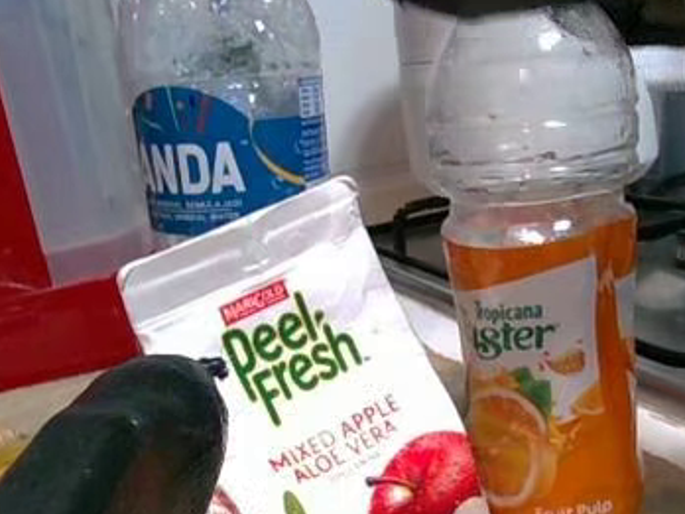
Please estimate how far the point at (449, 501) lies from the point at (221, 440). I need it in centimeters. 11.2cm
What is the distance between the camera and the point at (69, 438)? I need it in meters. 0.072m
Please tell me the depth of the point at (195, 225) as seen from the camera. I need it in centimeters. 24.7cm
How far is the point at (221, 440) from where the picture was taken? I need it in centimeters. 9.8cm
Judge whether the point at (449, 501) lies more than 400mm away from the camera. Nope
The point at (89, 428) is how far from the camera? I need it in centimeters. 7.3cm
